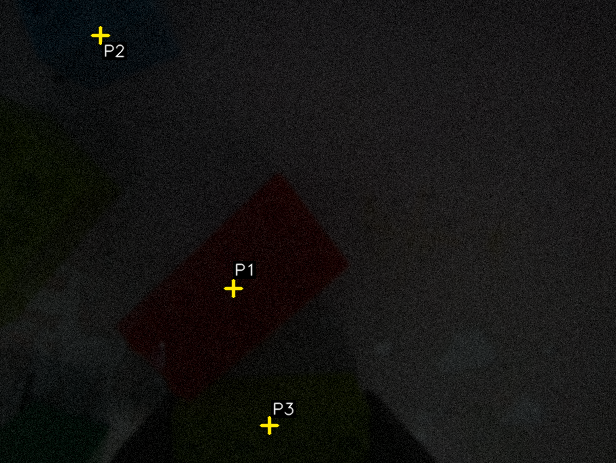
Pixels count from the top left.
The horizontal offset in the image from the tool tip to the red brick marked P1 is 1 centimetre to the left.
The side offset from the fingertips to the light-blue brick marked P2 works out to 4 centimetres to the left.
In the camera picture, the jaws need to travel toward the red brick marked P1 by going up.
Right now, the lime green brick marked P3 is 2 centimetres from the gripper tips.
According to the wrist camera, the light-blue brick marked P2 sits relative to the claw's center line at 10 centimetres up.
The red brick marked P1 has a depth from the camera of 7 centimetres.
